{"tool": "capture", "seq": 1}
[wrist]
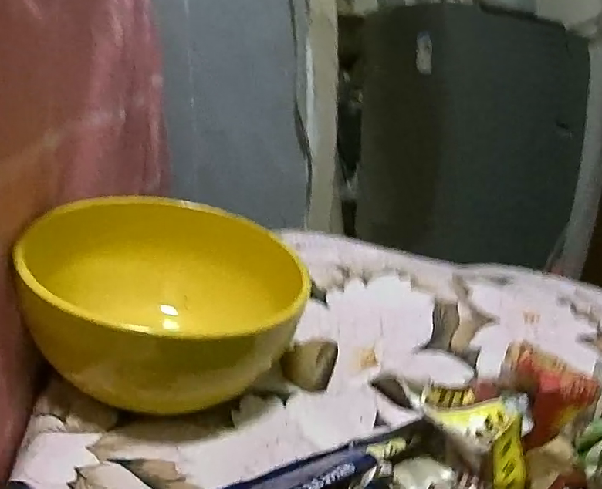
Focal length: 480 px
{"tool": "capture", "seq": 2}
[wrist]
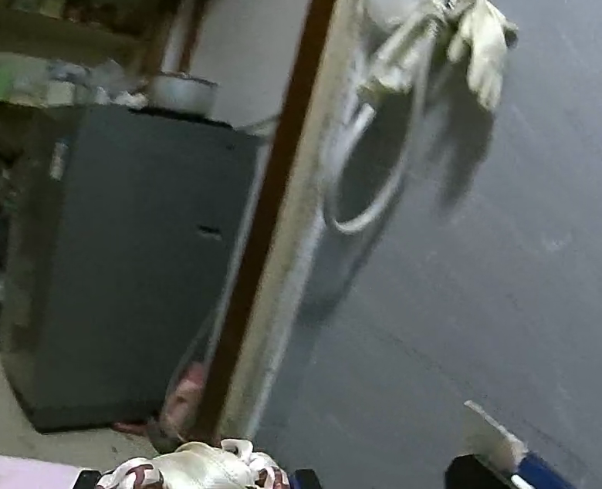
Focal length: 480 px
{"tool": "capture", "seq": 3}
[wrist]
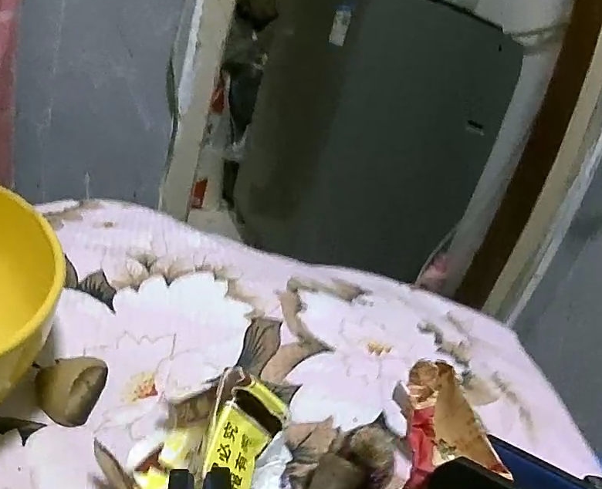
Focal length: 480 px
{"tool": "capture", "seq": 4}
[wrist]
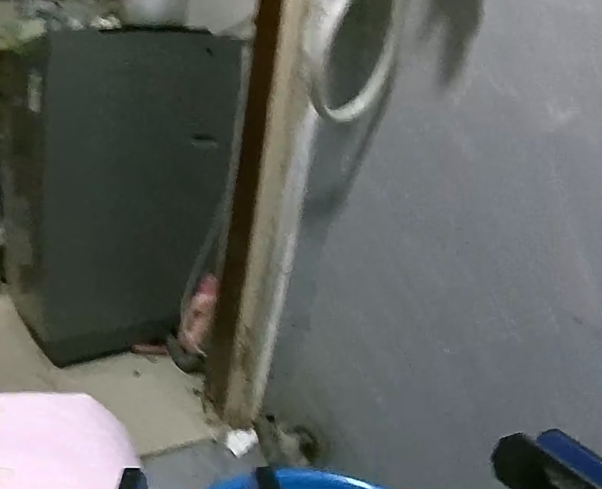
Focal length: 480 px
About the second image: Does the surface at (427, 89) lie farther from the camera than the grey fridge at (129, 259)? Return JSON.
{"estimate": false}
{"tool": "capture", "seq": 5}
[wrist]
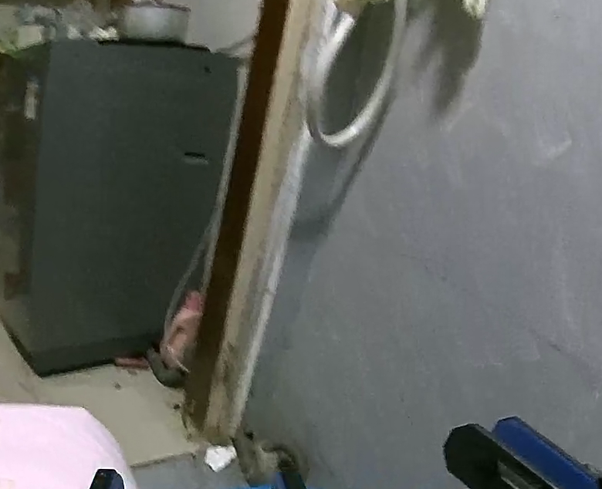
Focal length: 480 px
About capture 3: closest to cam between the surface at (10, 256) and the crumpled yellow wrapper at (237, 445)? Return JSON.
{"estimate": "crumpled yellow wrapper at (237, 445)"}
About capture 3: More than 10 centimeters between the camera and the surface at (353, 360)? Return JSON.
{"estimate": true}
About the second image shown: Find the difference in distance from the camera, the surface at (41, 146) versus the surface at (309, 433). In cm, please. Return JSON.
{"estimate_cm": 17.2}
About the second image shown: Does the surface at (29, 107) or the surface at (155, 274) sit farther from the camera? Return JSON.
{"estimate": "surface at (29, 107)"}
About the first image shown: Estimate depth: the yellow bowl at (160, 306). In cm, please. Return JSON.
{"estimate_cm": 27.0}
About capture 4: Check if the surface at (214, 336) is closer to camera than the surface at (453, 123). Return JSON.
{"estimate": false}
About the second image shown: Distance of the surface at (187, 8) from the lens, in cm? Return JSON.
{"estimate_cm": 177.5}
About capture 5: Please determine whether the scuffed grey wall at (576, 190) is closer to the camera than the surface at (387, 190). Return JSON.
{"estimate": true}
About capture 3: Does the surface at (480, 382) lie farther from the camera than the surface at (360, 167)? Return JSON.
{"estimate": false}
